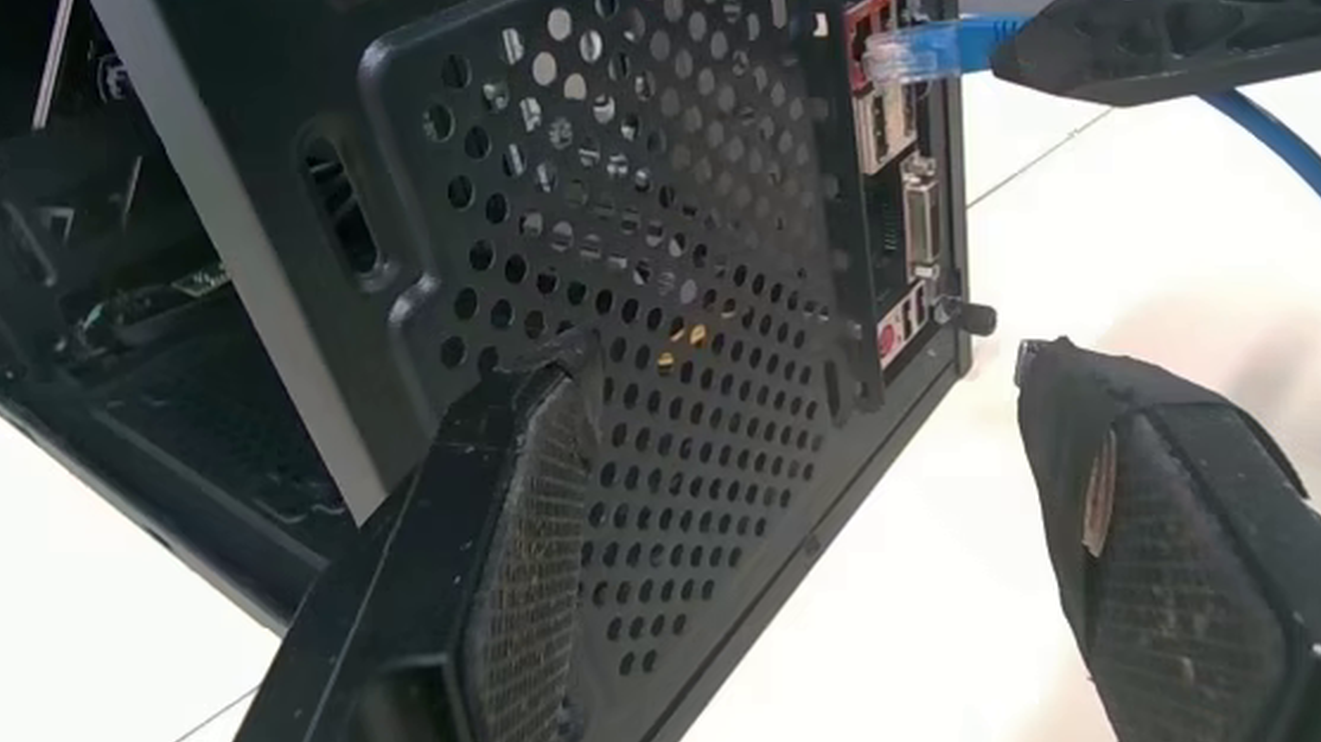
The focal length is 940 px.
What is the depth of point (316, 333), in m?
0.121
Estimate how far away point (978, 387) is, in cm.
30.3
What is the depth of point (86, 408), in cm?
36.2
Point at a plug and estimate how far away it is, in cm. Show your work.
Location: (926, 50)
Edges: (864, 59), (998, 43)
Span in pixels = √((998 − 864)² + (59 − 43)²) = 135 px
Physical span ≈ 3.1 cm
Depth = focal length × physical span / span in pixels = 940 × 3.1 / 135 = 21.6 cm
